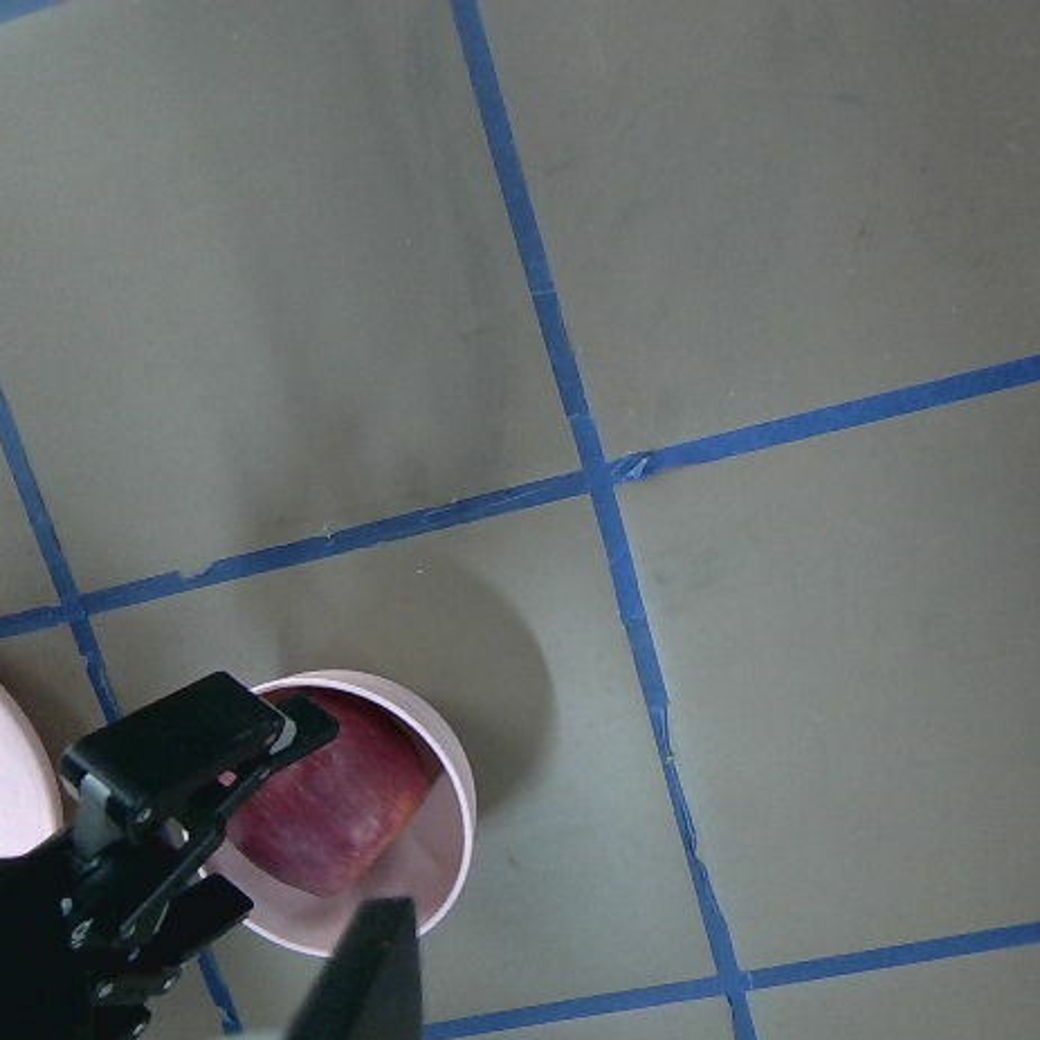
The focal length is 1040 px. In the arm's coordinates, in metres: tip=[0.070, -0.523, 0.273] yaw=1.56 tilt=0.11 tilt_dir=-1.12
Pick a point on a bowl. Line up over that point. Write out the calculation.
Bowl: at (425, 863)
Spot straight below the gripper: (752, 583)
Offset right in the image ≈ -0.137 m
Offset up in the image ≈ -0.114 m
Image right, in the arm's axes = (cos(yaw), sin(yaw)) = (cos(1.56), sin(1.56)) = (0.011, 1.000)
Image up, in the arm's axes = (-sin(yaw), cos(yaw)) = (-1.000, 0.011)
Move = offset right × image right + offset up × image up = -0.137 × (0.011, 1.000) + (-0.114) × (-1.000, 0.011) = (0.112, -0.138) m
Target = tip + move = (0.070, -0.523) + (0.112, -0.138) = (0.182, -0.661) m
Distance to move = √(0.112² + (-0.138)²) = 0.178 m
Lined up before moving (within 0.02 m)? 0.178 ≥ 0.02, so no
